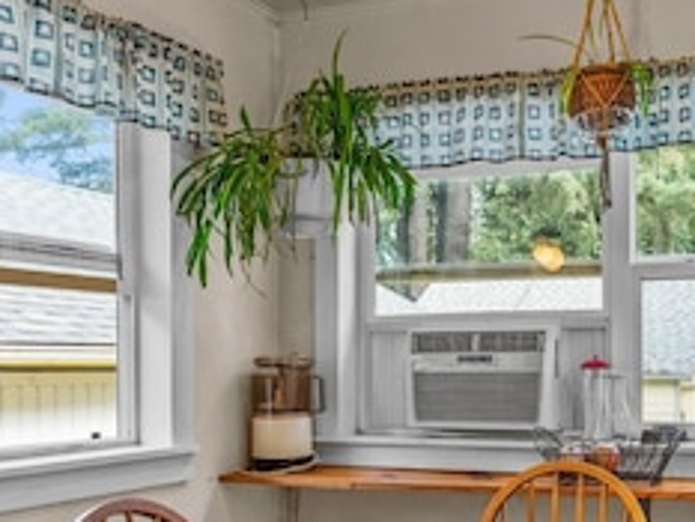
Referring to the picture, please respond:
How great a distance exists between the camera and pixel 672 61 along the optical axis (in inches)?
103

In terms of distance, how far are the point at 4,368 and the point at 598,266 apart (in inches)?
63.9

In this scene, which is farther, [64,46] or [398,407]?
[398,407]

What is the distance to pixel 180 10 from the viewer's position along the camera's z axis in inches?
119

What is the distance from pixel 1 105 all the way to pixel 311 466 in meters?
1.30

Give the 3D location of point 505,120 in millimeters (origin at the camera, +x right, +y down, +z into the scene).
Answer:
(476, -413, 2850)

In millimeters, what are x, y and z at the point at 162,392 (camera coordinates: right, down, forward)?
(-511, 392, 2918)

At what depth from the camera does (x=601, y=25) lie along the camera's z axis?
9.16ft

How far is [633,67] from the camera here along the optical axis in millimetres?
2512

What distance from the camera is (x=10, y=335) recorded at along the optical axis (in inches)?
104

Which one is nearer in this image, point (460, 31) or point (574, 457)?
point (574, 457)

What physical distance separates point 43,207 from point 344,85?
3.09 ft

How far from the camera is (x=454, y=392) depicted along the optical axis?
3.03 meters

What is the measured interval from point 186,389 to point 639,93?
155 centimetres

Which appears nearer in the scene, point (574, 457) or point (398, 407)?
point (574, 457)

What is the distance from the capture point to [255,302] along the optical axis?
10.6ft

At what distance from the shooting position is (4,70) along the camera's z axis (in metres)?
2.46

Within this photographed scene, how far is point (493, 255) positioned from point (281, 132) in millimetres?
728

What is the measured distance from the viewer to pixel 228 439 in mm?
3072

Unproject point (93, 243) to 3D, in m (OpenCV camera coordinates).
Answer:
(-0.67, -0.03, 2.90)

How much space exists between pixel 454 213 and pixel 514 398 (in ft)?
2.08
